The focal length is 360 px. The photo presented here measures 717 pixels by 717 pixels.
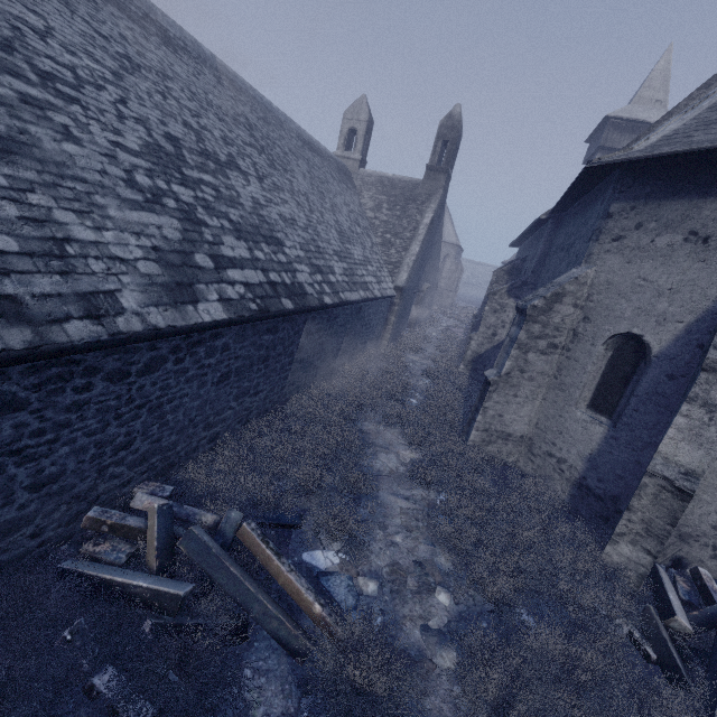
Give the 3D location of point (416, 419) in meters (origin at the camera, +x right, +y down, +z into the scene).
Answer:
(1.55, 1.64, 9.64)

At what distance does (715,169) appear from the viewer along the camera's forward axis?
623cm

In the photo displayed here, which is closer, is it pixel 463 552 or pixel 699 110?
pixel 463 552

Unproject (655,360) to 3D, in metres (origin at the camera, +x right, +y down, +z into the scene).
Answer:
(5.59, 0.03, 6.74)

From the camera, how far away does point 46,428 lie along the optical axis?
12.2 ft

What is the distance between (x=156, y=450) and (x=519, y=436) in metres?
8.04

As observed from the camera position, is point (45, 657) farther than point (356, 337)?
No

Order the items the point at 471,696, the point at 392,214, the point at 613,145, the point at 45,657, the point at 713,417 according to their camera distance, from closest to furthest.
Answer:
the point at 45,657
the point at 471,696
the point at 713,417
the point at 392,214
the point at 613,145

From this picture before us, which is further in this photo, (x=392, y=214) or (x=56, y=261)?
(x=392, y=214)

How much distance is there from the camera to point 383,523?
6195mm

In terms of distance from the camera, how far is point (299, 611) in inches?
173

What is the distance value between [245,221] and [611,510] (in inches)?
377

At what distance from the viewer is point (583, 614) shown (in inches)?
201

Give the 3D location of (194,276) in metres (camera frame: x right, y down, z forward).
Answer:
(-2.50, -1.25, 5.46)

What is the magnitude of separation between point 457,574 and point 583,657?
5.67ft

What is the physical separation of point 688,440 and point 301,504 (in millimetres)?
6188

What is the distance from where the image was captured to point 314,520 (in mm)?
5547

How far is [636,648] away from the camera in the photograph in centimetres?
495

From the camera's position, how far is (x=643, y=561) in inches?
226

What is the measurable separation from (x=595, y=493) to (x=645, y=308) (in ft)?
12.7

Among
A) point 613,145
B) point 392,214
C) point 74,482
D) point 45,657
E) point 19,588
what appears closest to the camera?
point 45,657

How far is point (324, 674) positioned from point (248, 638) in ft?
3.06

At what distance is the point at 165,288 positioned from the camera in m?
4.84
